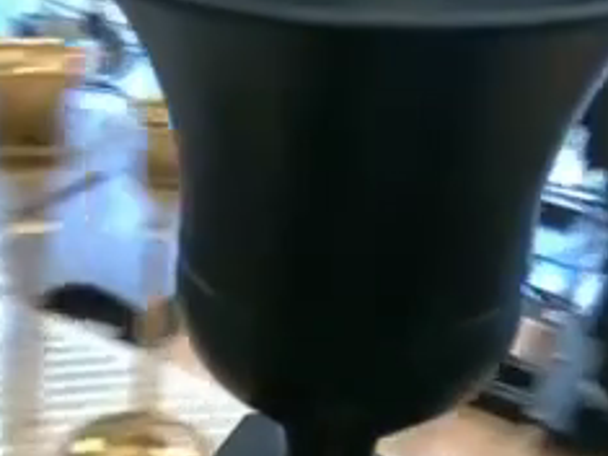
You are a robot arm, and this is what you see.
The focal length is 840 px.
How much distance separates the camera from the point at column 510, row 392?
Roughly 72.2 cm from the viewpoint.
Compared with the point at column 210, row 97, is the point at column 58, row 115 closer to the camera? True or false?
False.
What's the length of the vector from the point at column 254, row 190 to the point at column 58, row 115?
Estimated: 14.8 cm.
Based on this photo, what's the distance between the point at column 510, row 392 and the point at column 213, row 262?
69.1 cm
